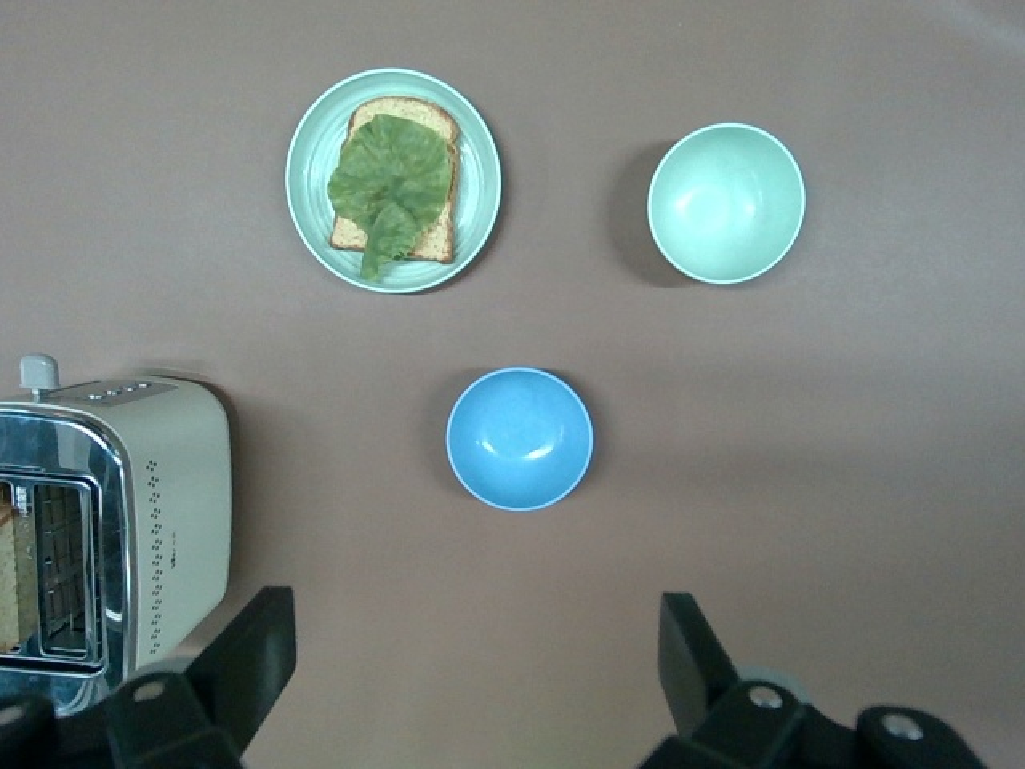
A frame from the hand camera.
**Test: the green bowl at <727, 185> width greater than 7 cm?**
Yes

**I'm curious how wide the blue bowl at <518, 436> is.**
13.7 cm

